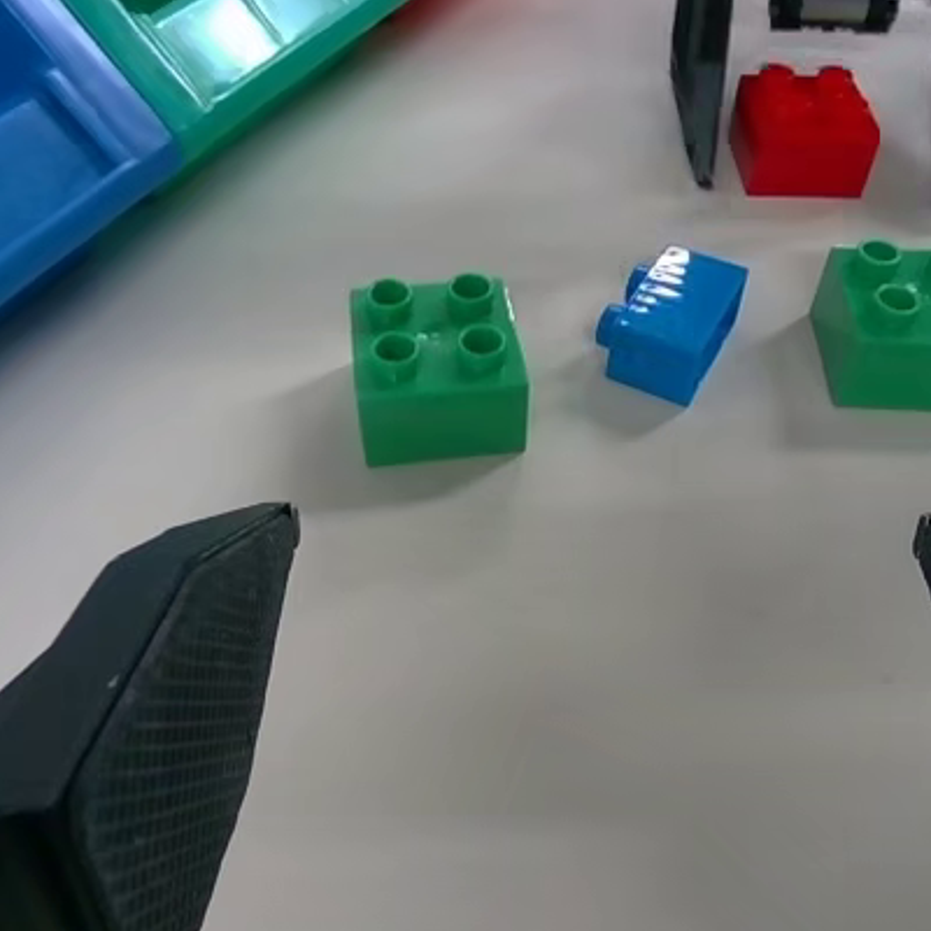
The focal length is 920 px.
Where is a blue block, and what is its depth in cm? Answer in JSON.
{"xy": [666, 333], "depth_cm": 18.8}
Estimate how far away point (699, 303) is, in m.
0.194
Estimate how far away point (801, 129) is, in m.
0.234
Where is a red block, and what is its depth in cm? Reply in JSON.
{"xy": [806, 136], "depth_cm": 23.3}
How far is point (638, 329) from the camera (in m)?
0.188
